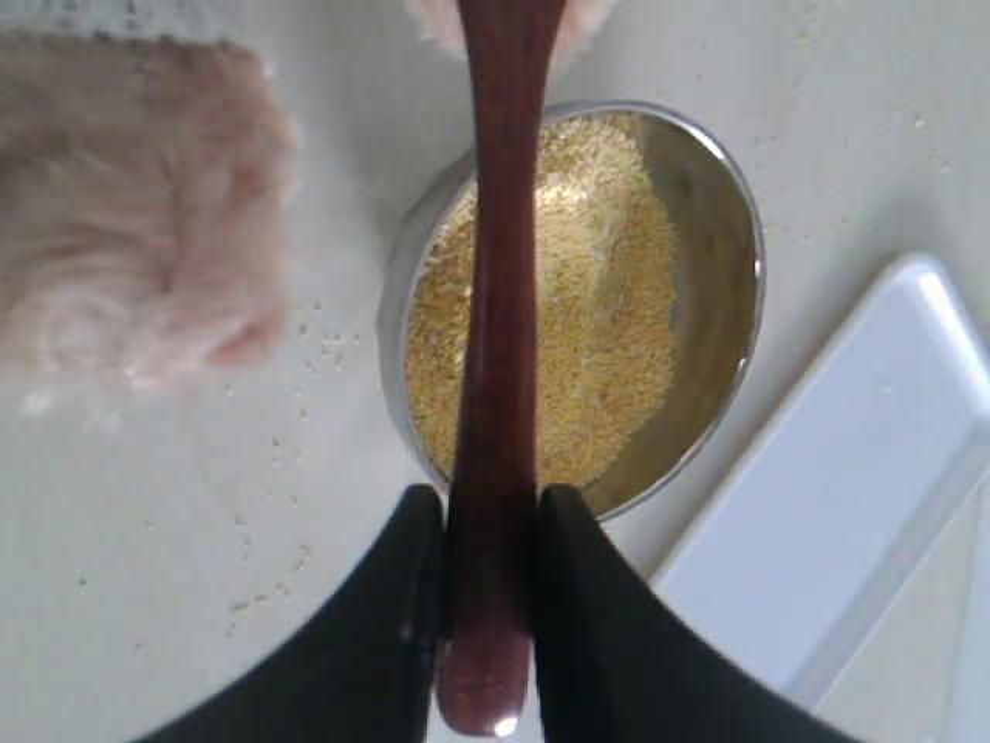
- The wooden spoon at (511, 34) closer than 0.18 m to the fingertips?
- Yes
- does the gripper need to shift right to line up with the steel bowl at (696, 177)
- Yes
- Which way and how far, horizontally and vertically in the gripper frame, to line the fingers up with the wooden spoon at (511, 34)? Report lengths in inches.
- To line the gripper up with the wooden spoon at (511, 34) in its own frame, it should move 0.1 in right and 2.9 in up.
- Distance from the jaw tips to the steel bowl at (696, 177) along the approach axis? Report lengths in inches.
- Counting only the direction the gripper points, the steel bowl at (696, 177) is ahead of the jaw tips by 5.8 in.
